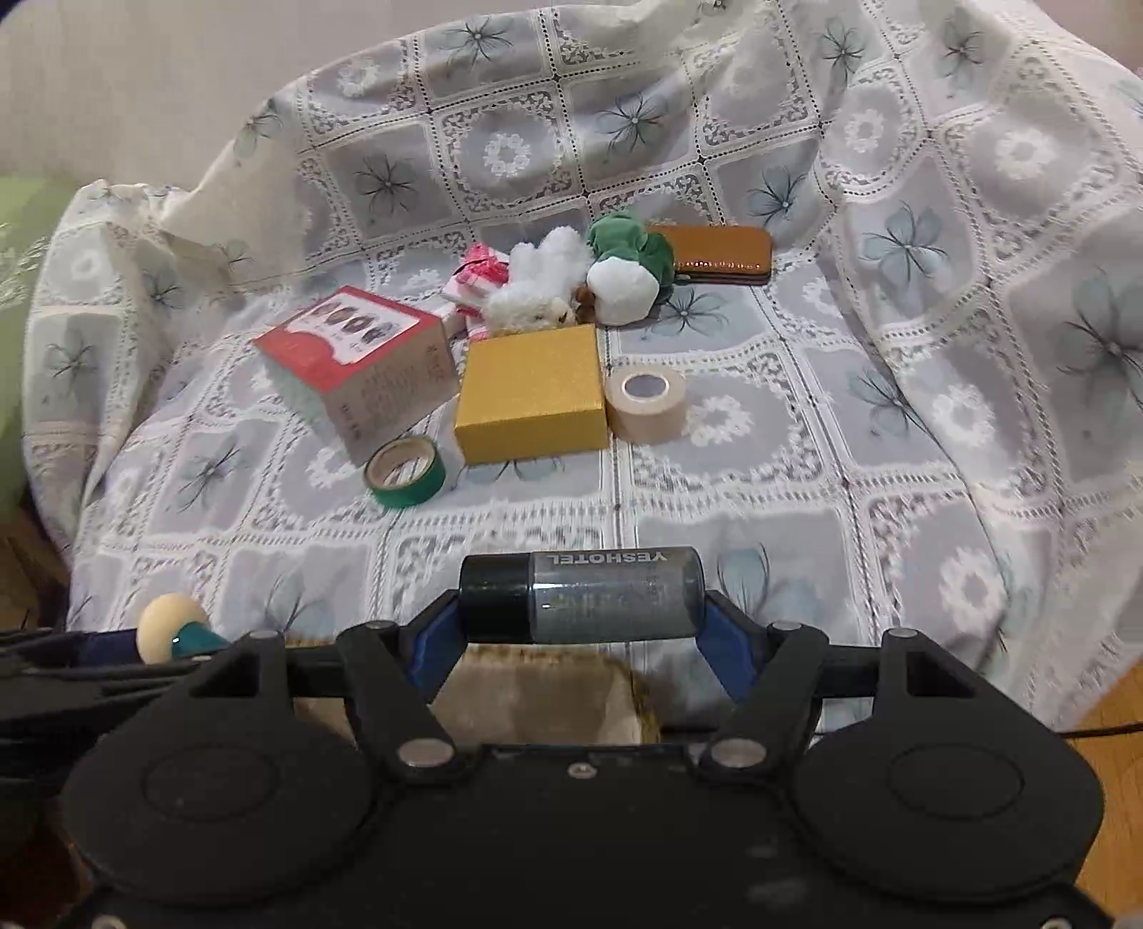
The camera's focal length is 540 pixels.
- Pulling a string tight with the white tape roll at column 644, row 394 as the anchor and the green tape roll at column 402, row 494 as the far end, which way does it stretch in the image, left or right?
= left
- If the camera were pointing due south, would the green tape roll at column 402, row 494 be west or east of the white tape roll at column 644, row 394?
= east
